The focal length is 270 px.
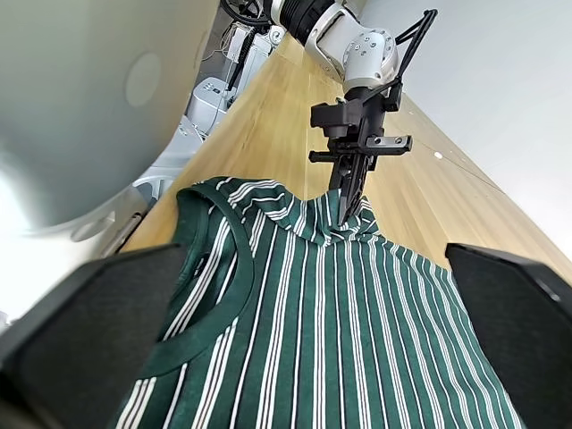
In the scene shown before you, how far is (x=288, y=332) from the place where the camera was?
21.3 centimetres

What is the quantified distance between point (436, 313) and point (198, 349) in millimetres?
275

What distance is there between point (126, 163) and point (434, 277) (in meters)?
0.381

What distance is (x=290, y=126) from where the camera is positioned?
19.98 inches

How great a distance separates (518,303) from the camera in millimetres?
65

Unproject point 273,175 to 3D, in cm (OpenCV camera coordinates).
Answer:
(-2.9, -7.4, 36.7)

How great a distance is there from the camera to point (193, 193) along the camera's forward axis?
25.1 cm

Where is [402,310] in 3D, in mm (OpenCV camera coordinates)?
(119, 88, 298)

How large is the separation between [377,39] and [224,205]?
23.1 centimetres

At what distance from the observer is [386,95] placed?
289mm

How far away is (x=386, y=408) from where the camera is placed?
20.9cm

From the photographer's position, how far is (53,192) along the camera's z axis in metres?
0.096

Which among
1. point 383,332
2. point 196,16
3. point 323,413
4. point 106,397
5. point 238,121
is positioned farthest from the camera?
point 238,121

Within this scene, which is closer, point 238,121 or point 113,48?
point 113,48

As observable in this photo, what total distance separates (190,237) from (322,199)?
0.521 feet

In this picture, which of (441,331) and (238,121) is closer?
(441,331)

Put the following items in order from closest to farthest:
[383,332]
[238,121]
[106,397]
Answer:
[106,397] < [383,332] < [238,121]

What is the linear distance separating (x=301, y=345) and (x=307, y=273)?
7.3cm

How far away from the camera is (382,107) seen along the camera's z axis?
0.293 meters

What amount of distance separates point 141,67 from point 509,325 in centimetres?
13.9

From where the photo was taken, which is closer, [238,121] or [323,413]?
[323,413]

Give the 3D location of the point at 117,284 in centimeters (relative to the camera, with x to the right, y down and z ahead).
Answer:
(-4.2, 1.3, 6.5)

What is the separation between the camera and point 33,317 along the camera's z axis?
5.0cm
